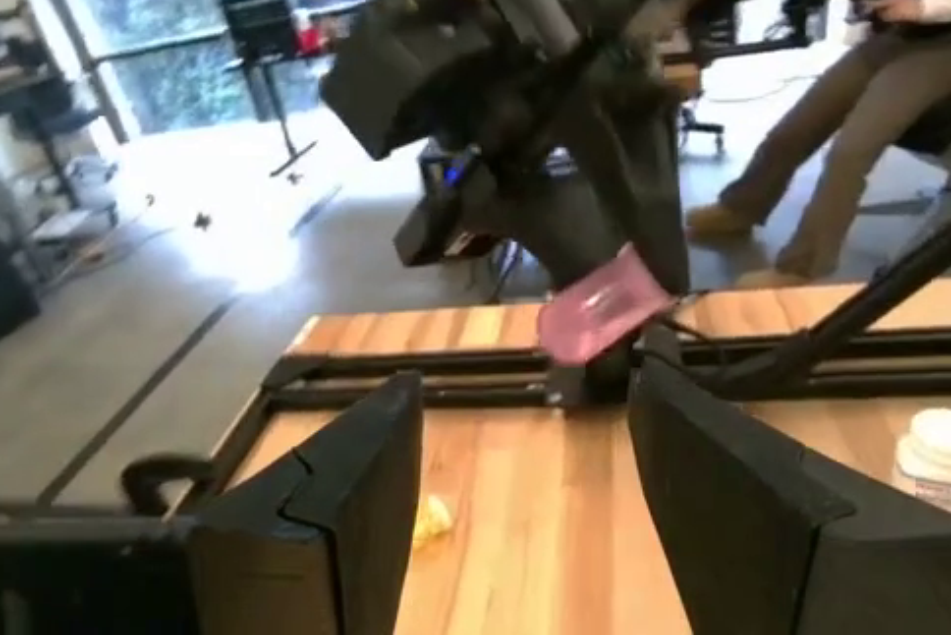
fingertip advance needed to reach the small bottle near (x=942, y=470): 0.239 m
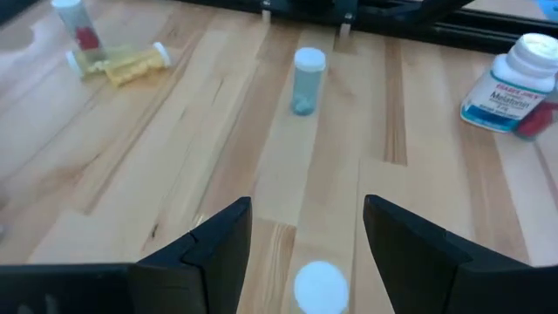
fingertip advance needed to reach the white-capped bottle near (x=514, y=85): 0.159 m
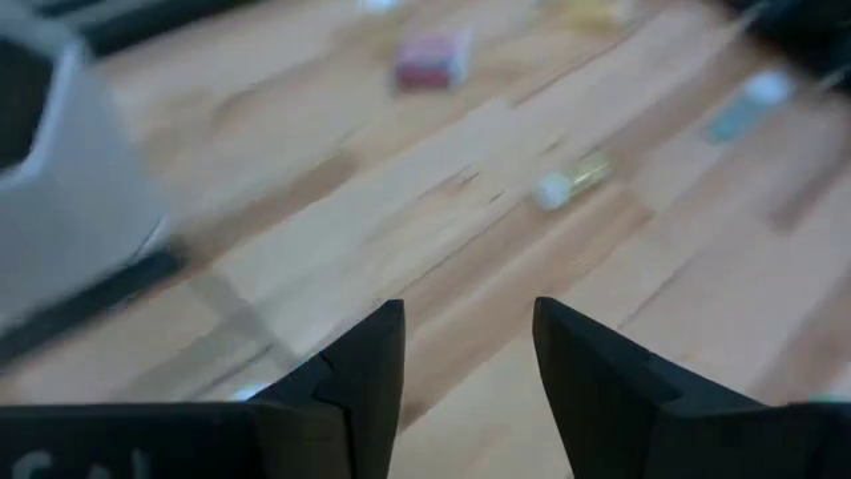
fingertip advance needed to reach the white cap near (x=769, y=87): 0.296 m
